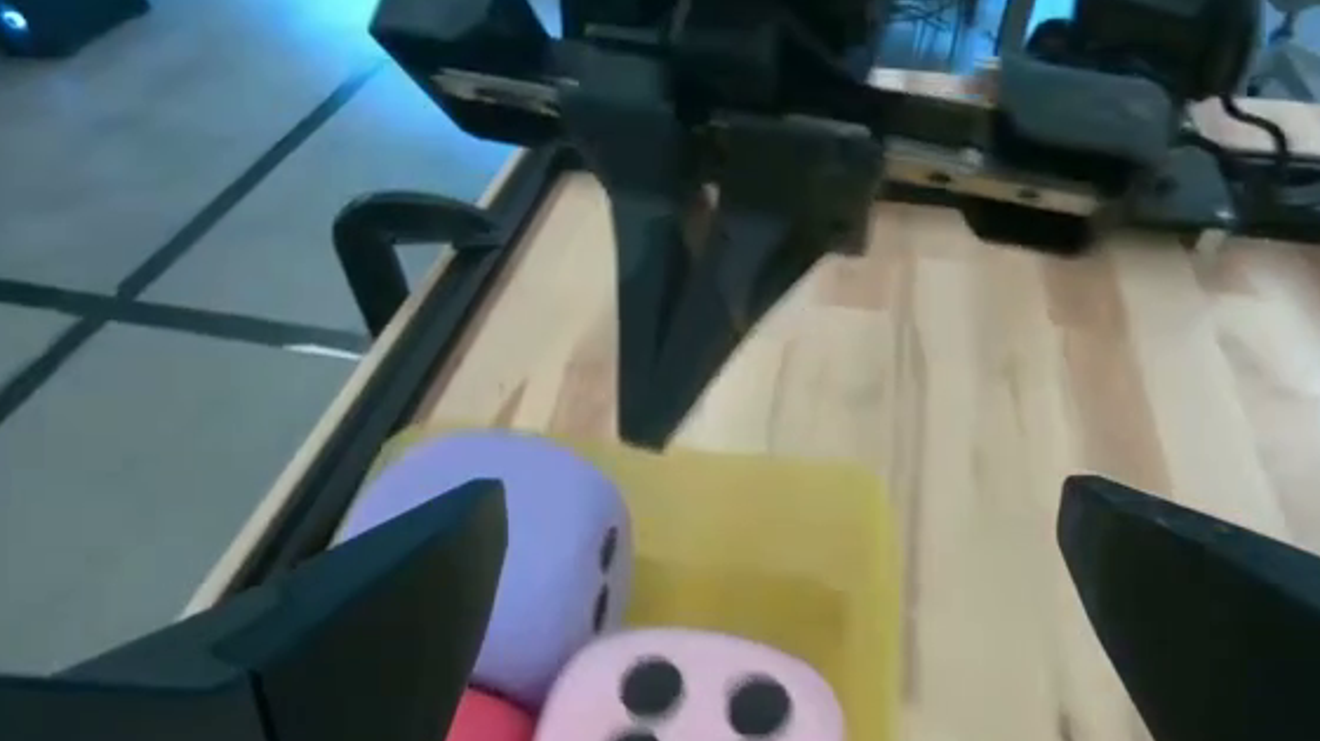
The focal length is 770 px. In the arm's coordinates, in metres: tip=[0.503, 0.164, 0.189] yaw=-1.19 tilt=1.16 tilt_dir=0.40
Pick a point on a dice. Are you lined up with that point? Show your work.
Dice: at (565, 575)
Where the gripper would land if lowered vertically: below the picture
Error right in the picture ~ -0.066 m
Error up in the picture ~ 0.064 m
Picture right, in the arm's axes = (cos(yaw), sin(yaw)) = (cos(-1.19), sin(-1.19)) = (0.372, -0.928)
Picture up, in the arm's axes = (-sin(yaw), cos(yaw)) = (0.928, 0.372)
Move = error right * picture right + error up * picture up = -0.066 * (0.372, -0.928) + 0.064 * (0.928, 0.372) = (0.035, 0.085) m
New position = tip + move = (0.503, 0.164) + (0.035, 0.085) = (0.538, 0.249) m
Distance to move = sqrt(0.035**2 + 0.085**2) = 0.092 m
Lined up (within 0.02 m)? 0.092 >= 0.02, so no
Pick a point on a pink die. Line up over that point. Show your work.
Pink die: at (685, 709)
Where the gripper would land if lowered vertically: below the picture
Error right in the picture ~ -0.025 m
Error up in the picture ~ 0.018 m
Picture right, in the arm's axes = (cos(yaw), sin(yaw)) = (cos(-1.19), sin(-1.19)) = (0.372, -0.928)
Picture up, in the arm's axes = (-sin(yaw), cos(yaw)) = (0.928, 0.372)
Move = error right * picture right + error up * picture up = -0.025 * (0.372, -0.928) + 0.018 * (0.928, 0.372) = (0.007, 0.030) m
New position = tip + move = (0.503, 0.164) + (0.007, 0.030) = (0.510, 0.194) m
Distance to move = sqrt(0.007**2 + 0.030**2) = 0.031 m
Lined up to begin with (within 0.02 m)? 0.031 >= 0.02, so no
